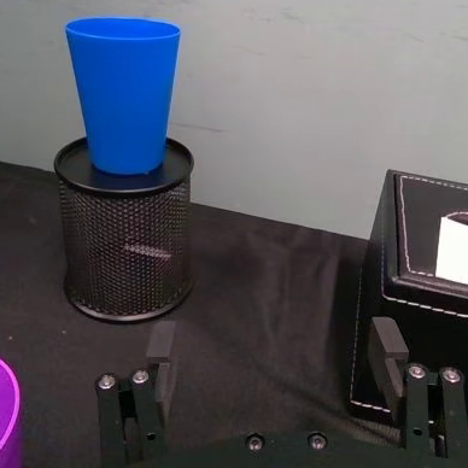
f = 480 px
gripper opening for the blue cup	0.051 meters
length of the blue cup	0.095 meters
the blue cup distance from lens	0.242 meters
